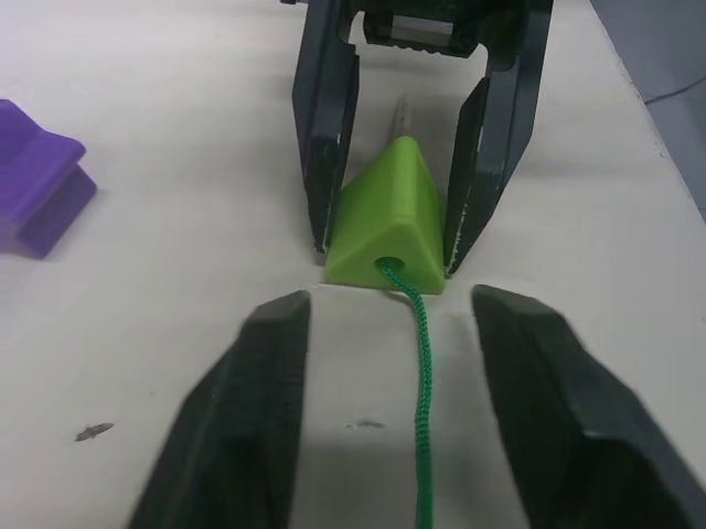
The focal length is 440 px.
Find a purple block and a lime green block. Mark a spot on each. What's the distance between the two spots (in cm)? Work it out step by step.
Purple block: pixel (45, 187), depth: about 11.1 cm
Lime green block: pixel (388, 217), depth: about 9.8 cm
Difference across the image: about 8.8 cm
Depth difference = 11.1 - 9.8 = 1.3 cm
Straight-line distance = sqrt(difference across the image^2 + depth difference^2) = sqrt(8.8^2 + 1.3^2) = 8.9 cm
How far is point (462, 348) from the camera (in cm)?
10.5
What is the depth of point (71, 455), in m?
0.090
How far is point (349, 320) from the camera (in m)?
0.109
